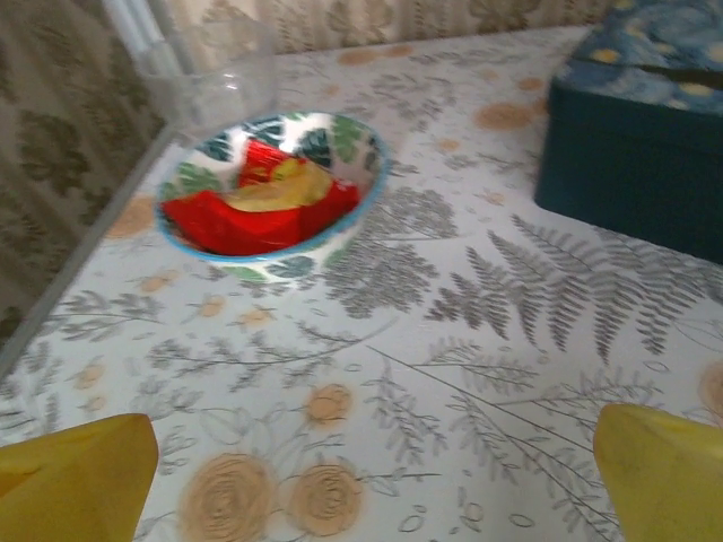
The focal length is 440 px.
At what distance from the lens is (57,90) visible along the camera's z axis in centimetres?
36.6

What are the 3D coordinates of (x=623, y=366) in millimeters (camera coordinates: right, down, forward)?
(113, 41, 191)

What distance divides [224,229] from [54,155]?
0.813 ft

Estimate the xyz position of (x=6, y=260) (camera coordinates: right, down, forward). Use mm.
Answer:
(-264, -8, 320)

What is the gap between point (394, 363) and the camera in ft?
0.683

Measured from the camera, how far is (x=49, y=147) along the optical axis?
35.7cm

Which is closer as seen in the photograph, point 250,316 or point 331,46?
point 250,316

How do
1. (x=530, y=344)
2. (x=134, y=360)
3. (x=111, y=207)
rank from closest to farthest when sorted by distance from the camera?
(x=530, y=344) < (x=134, y=360) < (x=111, y=207)

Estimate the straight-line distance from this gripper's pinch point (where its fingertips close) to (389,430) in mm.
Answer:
100

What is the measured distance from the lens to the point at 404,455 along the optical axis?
0.179 m

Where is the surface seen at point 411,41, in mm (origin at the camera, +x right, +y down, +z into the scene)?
(48, -241, 457)

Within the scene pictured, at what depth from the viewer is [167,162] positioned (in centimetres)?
35.7

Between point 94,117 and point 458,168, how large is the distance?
0.340 m

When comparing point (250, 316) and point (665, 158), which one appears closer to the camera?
point (665, 158)

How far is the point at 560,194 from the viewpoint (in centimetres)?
24.6

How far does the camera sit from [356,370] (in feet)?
0.683

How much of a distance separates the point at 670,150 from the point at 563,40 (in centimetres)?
26.5

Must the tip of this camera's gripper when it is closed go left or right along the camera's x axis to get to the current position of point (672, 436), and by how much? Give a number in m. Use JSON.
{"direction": "right", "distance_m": 0.051}

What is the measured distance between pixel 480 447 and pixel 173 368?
154mm

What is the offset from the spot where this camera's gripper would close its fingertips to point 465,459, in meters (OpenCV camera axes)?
(0.038, 0.041, 0.082)

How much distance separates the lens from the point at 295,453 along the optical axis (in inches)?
7.34

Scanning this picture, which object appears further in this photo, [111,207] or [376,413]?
[111,207]

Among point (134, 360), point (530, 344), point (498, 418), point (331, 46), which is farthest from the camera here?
point (331, 46)

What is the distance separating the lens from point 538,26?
43.2 cm

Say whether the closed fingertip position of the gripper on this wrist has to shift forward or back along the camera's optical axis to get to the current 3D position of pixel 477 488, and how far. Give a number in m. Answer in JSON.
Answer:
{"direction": "forward", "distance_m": 0.074}

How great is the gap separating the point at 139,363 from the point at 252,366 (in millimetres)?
63

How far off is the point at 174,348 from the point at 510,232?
0.644ft
